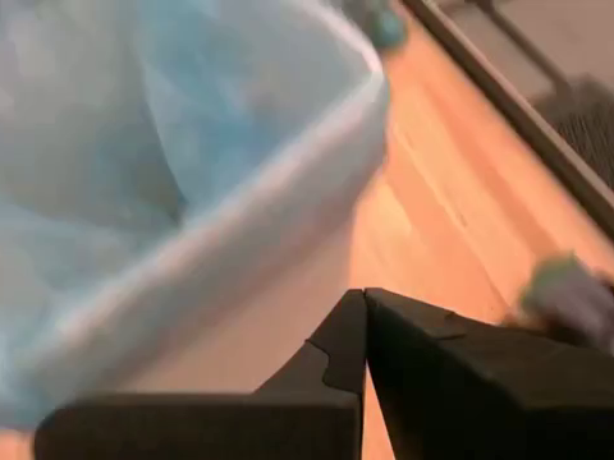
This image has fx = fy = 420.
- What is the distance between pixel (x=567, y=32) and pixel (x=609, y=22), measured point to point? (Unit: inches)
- About 8.0 in apart.
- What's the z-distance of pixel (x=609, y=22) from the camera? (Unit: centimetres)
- The depth is 175.3 cm.
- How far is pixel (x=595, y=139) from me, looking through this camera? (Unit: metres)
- Maybe 0.737 m.
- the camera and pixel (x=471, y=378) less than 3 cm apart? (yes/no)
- No
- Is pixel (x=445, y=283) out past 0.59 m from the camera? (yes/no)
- No
